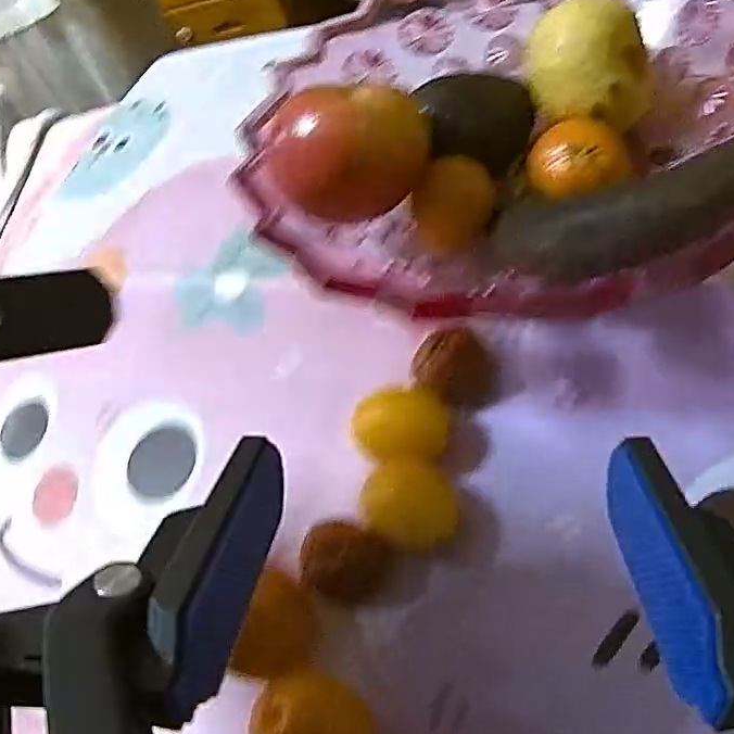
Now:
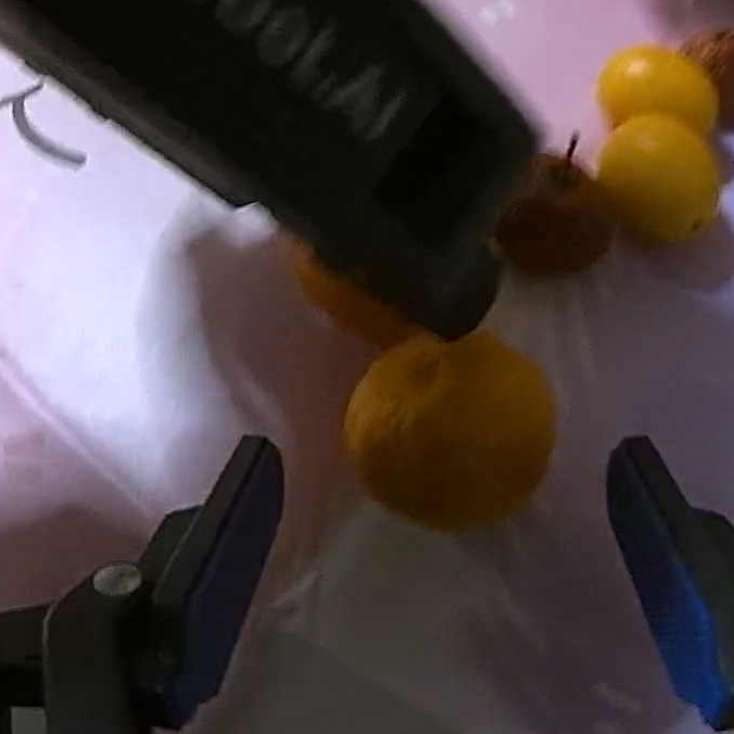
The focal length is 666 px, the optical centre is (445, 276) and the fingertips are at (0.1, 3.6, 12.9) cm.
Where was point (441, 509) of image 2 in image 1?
out of view
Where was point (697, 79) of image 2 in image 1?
[421, 408]
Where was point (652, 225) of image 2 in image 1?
[413, 547]
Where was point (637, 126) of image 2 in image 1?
[380, 475]
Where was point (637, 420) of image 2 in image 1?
[441, 682]
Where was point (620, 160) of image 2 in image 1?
[375, 508]
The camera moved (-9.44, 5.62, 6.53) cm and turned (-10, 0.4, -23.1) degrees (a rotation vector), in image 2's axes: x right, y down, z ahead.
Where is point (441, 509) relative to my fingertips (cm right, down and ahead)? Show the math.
Same point in image 1: out of view, so can't triangulate
Depth ≈ 11.7 cm
Right of the camera ≈ -0.1 cm
Down from the camera ≈ 4.3 cm
Offset = (right, down, depth) − fingertips = (-0.1, 4.3, 11.7) − (0.1, 3.6, 12.9) = (-0.2, 0.7, -1.2) cm
If I closed now, would that point be between the fingertips? yes
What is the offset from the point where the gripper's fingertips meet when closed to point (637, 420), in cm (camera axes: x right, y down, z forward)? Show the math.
Same point in image 1: (441, 682)
Lens distortion: too large to triangulate
Depth ≈ 15.1 cm
Right of the camera ≈ 4.6 cm
Down from the camera ≈ 3.4 cm
Offset = (right, down, depth) − fingertips = (4.6, 3.4, 15.1) − (0.1, 3.6, 12.9) = (4.5, -0.2, 2.2) cm
If I closed now, would that point be between the fingertips? no
